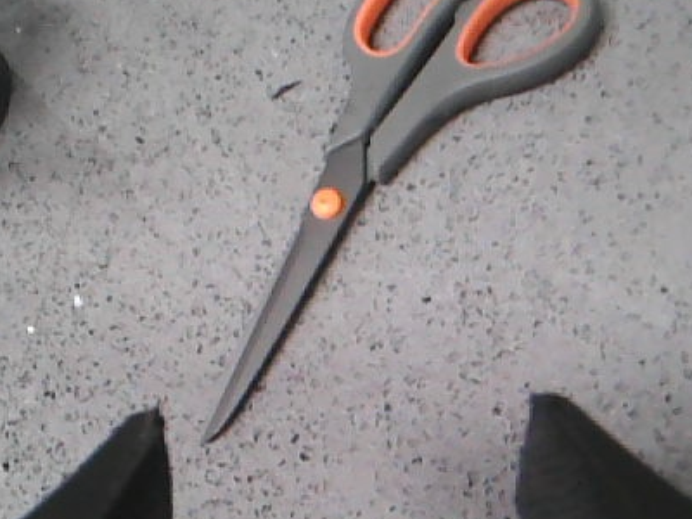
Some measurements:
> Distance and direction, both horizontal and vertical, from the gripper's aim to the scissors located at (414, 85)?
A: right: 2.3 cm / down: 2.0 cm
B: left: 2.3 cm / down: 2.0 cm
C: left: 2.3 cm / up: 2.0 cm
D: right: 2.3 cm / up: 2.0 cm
D
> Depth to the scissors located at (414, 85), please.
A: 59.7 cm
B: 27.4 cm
B
